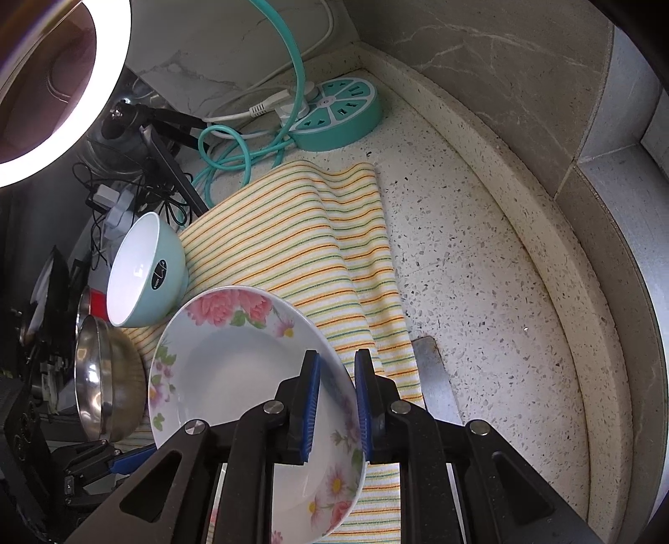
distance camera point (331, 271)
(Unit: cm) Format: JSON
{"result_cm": 17.4}

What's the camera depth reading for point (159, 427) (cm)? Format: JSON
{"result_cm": 14.8}

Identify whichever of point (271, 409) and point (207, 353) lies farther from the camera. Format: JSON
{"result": "point (207, 353)"}

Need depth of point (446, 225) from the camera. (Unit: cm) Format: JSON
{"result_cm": 18.4}

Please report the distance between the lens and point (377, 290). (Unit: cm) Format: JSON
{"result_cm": 18.2}

